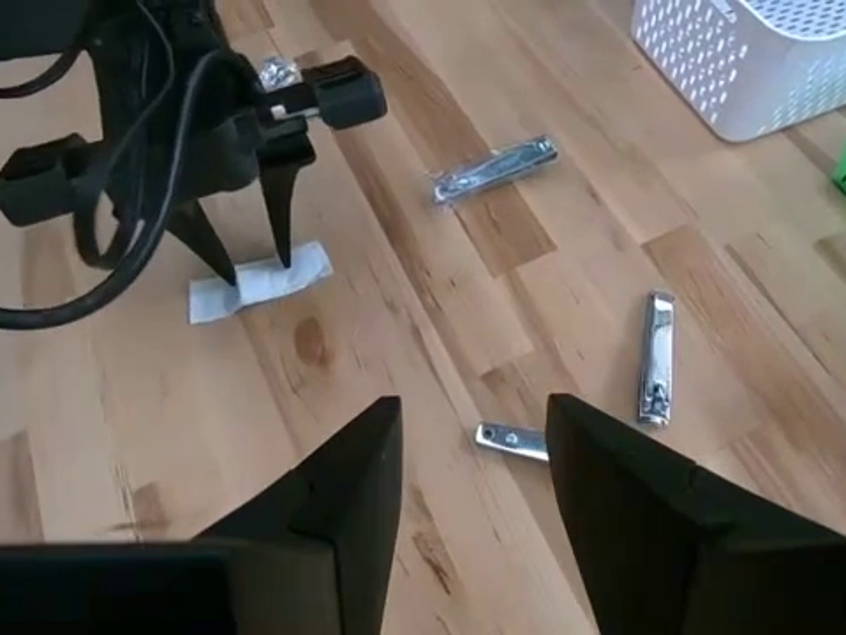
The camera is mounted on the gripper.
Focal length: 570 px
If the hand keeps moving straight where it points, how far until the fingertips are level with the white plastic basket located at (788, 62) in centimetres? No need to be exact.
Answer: 23 centimeters
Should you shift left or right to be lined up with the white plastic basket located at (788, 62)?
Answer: right
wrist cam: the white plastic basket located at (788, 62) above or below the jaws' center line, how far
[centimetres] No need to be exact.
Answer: up by 8 centimeters
